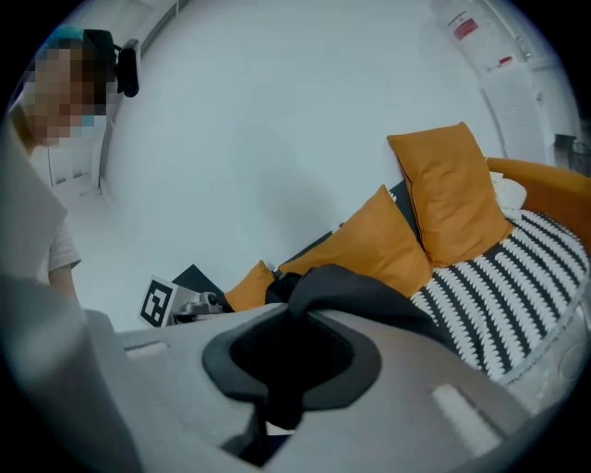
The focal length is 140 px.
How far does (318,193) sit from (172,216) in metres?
0.954

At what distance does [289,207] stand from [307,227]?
124 millimetres

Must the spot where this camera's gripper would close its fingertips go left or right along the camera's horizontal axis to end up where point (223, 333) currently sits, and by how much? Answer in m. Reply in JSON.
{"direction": "left", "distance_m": 0.031}

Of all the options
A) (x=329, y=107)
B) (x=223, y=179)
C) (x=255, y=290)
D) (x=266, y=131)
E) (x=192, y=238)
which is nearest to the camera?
(x=329, y=107)

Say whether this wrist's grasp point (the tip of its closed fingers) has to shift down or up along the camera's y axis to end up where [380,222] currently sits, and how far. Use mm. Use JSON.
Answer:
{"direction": "up", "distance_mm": 100}

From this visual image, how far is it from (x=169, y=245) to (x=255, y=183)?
3.032ft

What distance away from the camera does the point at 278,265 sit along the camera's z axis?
770 millimetres

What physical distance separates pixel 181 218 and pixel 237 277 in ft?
1.772

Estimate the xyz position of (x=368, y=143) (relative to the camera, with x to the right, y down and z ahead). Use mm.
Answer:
(282, -367, 458)

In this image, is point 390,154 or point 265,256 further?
point 265,256

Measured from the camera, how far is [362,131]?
44.3 cm

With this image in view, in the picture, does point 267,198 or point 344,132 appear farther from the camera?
point 267,198

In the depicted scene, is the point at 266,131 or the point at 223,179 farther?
the point at 223,179

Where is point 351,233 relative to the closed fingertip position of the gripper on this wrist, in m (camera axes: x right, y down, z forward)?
(0.189, -0.063, 0.347)

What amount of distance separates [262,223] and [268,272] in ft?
0.843

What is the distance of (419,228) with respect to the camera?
1.390ft

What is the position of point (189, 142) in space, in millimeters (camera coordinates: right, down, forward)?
(-562, -489, 539)

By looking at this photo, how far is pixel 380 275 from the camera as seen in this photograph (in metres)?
0.421

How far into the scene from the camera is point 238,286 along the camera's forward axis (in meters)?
0.765

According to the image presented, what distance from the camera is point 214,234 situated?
2.470ft

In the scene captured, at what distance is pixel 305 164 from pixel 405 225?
44.4 centimetres

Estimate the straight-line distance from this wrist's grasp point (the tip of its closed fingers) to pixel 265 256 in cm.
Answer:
67.6

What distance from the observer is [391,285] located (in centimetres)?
41.0

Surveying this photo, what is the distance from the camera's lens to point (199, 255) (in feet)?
2.797

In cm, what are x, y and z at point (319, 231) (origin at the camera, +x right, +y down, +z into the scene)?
(10.1, -2.3, 64.8)

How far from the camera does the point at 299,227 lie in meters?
0.655

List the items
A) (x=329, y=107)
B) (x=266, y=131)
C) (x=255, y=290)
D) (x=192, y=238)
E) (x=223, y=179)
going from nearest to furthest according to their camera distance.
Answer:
(x=329, y=107), (x=266, y=131), (x=223, y=179), (x=255, y=290), (x=192, y=238)
